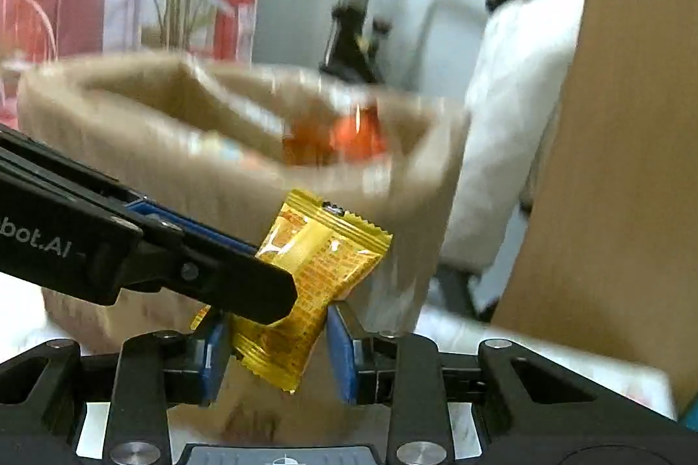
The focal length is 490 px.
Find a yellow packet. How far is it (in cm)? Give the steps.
Location: (328, 247)
Edges: (252, 371), (345, 210)
Size in the image = √((345 − 252)² + (371 − 210)²) = 186 px
Real size ≈ 5.5 cm
Depth = focal length × real size ÷ size in the image = 490 × 5.5 ÷ 186 = 14.5 cm
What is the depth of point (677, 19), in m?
0.349
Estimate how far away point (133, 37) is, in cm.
106.2
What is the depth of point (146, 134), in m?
0.251
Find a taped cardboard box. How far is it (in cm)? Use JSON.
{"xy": [159, 129], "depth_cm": 25.1}
